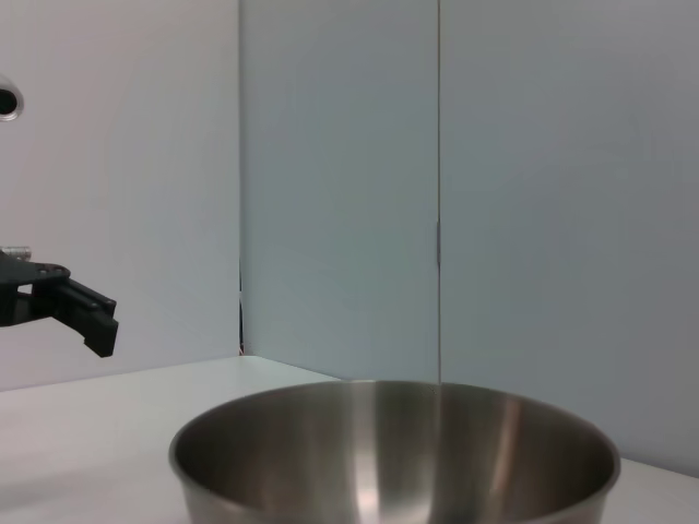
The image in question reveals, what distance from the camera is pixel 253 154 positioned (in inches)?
38.51

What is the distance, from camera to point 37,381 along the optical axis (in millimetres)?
833

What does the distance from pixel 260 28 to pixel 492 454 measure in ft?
2.440

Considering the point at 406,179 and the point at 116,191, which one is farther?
the point at 116,191

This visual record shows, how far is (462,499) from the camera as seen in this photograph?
15.69 inches

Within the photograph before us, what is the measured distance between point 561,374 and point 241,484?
346 mm

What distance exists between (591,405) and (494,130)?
27.3cm

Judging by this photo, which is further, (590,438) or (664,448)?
(664,448)

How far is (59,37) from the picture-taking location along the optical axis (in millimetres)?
825

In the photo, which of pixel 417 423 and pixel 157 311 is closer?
pixel 417 423

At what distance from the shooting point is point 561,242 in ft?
1.961

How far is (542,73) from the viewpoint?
0.606 m

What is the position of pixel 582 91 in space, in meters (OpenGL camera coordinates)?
(0.195, 0.149, -0.576)

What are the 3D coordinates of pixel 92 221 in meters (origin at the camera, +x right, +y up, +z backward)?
(-0.344, 0.055, -0.866)

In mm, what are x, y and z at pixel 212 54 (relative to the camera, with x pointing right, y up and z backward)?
(-210, 305, -968)

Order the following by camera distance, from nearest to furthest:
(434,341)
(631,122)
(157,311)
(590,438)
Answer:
1. (590,438)
2. (631,122)
3. (434,341)
4. (157,311)

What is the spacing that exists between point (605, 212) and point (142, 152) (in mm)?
616

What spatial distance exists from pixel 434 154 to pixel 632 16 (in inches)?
9.28

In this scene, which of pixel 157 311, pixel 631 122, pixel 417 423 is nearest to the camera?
pixel 417 423

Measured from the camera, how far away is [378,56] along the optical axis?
2.530ft

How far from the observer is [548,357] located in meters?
0.617

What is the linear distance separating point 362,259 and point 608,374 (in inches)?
13.04

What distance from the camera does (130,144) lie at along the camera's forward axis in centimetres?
89.4
